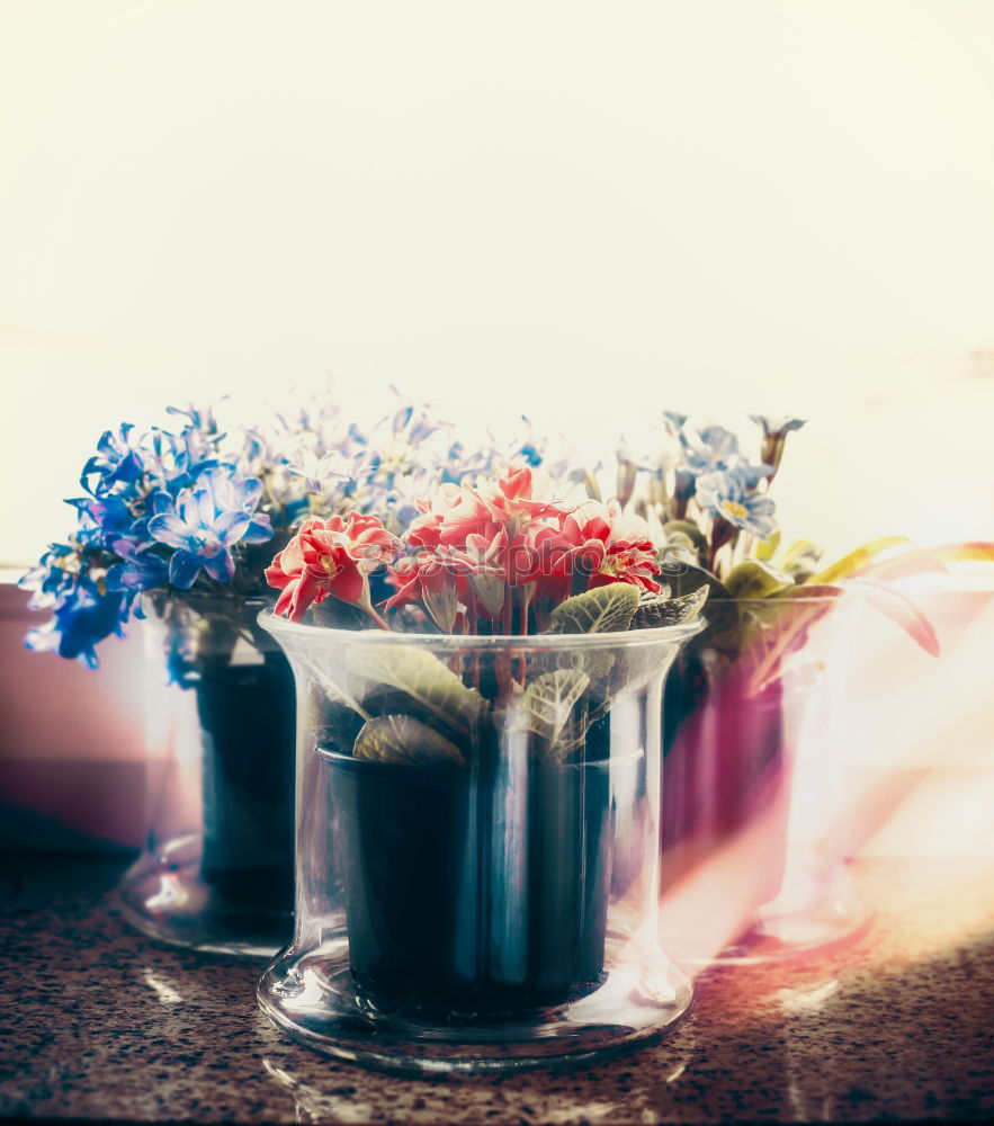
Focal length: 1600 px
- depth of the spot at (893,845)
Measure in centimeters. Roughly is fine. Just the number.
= 84
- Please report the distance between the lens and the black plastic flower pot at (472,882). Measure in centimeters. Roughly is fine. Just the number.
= 57
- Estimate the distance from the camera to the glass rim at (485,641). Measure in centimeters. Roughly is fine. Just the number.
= 56
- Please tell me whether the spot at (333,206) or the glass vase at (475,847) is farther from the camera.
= spot at (333,206)
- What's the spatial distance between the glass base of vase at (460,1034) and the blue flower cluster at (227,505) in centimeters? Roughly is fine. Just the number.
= 22
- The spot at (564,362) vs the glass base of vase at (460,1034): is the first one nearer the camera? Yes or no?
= No
